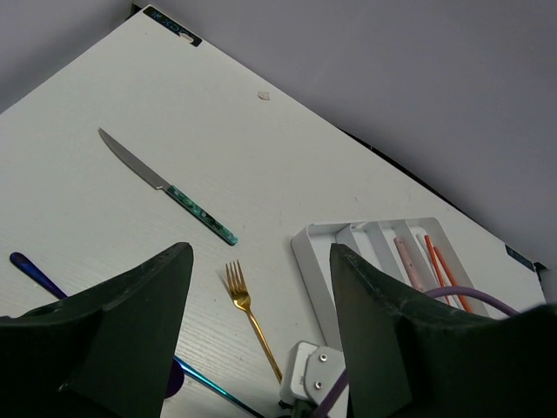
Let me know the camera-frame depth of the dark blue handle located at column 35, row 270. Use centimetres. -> 33.3
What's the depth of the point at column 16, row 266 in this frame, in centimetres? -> 32.9
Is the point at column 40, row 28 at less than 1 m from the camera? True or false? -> True
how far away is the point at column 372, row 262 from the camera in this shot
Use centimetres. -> 57.9
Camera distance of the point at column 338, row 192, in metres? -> 0.632
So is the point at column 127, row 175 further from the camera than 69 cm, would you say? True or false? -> False
